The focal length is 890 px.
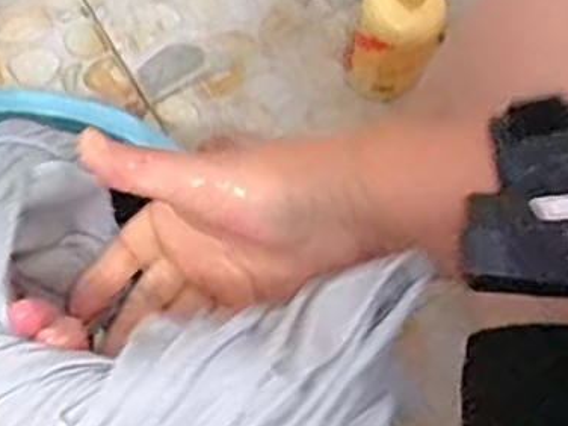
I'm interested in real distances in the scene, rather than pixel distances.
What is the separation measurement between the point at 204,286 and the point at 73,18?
22.96 inches

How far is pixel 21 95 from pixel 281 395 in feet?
1.48

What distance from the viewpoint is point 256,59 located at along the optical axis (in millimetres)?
921

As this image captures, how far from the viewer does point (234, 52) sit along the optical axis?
92.2 centimetres

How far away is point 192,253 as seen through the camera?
1.294 ft

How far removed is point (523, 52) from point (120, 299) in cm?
22.7

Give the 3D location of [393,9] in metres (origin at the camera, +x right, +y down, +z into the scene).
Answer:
(0.097, -0.182, 0.810)

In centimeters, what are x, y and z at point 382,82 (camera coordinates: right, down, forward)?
(9.6, -12.9, 89.3)

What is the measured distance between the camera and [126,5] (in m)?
0.92

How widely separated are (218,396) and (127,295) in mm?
137

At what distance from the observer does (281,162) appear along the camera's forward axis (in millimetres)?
352

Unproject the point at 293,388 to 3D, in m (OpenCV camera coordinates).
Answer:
(0.002, 0.055, 0.288)

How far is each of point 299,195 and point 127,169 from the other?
0.07 meters

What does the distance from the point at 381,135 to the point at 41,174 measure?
5.54 inches

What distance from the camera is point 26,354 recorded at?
0.952 feet

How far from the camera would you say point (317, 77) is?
0.92 metres

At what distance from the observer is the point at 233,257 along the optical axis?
0.39m

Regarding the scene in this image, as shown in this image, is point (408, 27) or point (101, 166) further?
point (408, 27)

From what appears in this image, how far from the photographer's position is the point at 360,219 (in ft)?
1.17
